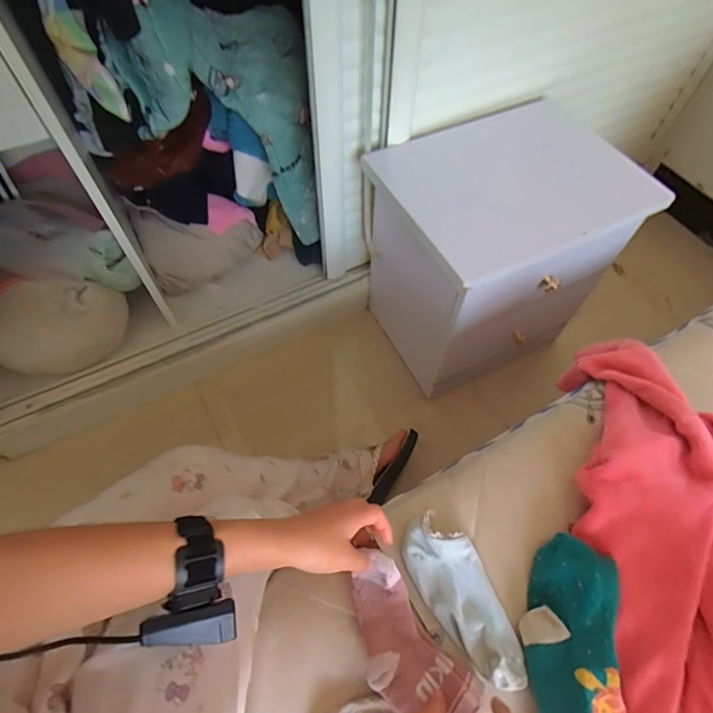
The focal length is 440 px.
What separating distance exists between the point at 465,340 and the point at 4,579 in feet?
2.478

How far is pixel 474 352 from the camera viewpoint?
95.5 centimetres

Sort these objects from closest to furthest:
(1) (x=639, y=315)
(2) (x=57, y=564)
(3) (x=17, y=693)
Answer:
1. (2) (x=57, y=564)
2. (3) (x=17, y=693)
3. (1) (x=639, y=315)

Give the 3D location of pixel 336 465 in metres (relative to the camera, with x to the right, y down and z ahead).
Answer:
(-0.038, 0.210, 0.850)

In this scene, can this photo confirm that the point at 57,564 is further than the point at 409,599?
No

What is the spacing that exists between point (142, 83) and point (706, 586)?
3.796ft

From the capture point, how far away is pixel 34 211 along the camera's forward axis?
2.739 ft

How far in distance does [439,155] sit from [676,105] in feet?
2.778

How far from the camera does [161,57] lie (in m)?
0.753

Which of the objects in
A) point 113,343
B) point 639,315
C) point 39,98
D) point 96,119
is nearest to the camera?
point 39,98

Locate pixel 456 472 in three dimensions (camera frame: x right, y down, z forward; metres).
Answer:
(0.123, 0.141, 0.541)

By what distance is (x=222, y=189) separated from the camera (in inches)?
39.43

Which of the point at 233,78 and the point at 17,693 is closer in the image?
the point at 17,693

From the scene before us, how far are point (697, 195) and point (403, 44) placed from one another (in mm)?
1153

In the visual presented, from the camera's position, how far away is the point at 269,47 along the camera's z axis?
35.02 inches

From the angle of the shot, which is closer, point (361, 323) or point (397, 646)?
point (397, 646)

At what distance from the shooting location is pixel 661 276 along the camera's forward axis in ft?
4.774

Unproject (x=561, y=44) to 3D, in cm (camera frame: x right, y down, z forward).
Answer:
(39.5, -60.1, 85.2)

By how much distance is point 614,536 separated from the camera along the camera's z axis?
18.64 inches

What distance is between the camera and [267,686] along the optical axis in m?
0.437

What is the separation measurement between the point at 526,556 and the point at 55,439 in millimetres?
987

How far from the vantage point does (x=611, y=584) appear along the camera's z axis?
0.443m

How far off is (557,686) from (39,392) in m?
1.013
